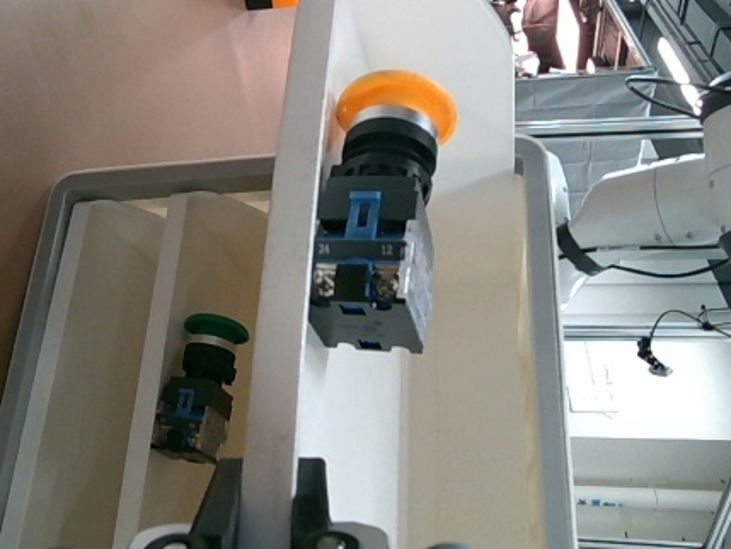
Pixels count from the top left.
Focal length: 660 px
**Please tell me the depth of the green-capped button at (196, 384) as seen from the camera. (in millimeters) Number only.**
353

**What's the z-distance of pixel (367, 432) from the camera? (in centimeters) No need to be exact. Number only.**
28

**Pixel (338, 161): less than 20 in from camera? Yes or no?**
yes

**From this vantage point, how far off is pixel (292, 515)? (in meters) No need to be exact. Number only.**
0.14

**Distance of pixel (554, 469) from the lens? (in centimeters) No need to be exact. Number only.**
29

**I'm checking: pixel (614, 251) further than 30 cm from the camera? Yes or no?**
yes

